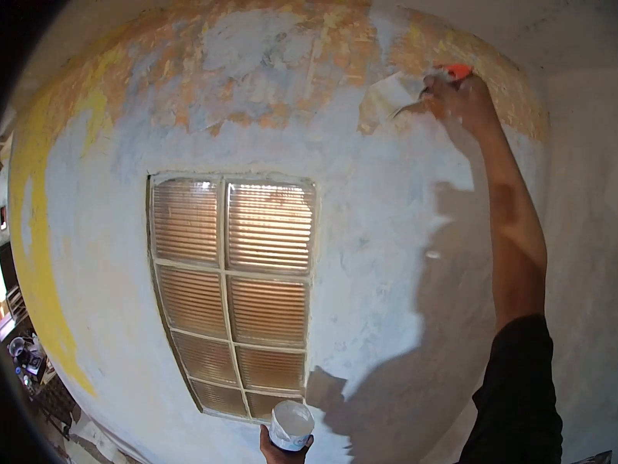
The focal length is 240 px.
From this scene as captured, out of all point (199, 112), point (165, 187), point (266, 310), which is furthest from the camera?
point (266, 310)

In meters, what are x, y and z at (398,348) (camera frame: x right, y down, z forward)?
(0.208, 0.284, 0.493)

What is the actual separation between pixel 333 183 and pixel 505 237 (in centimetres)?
28.8

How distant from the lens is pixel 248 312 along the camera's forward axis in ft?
1.649

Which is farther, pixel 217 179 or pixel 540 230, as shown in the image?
pixel 217 179

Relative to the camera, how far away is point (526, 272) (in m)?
0.186

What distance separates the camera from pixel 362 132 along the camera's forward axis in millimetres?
388

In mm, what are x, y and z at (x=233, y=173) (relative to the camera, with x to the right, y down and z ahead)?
(-140, -105, 413)

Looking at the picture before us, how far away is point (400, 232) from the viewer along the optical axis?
0.429 meters

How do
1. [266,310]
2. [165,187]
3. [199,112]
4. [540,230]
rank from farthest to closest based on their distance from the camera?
[266,310] > [165,187] > [199,112] > [540,230]

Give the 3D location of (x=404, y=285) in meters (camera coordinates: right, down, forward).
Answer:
(0.193, 0.110, 0.452)

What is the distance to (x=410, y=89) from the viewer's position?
30.4 centimetres

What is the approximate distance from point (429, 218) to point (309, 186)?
239mm

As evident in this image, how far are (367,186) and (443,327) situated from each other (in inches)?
15.68

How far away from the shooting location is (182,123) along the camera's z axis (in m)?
0.380

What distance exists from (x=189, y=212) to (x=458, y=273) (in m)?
0.591

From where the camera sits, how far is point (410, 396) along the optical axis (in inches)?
21.10

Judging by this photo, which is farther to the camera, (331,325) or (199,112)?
(331,325)

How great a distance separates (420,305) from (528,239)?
1.054ft

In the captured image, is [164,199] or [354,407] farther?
[354,407]

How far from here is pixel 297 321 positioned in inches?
19.65

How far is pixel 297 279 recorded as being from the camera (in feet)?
1.565

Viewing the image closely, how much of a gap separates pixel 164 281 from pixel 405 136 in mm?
611
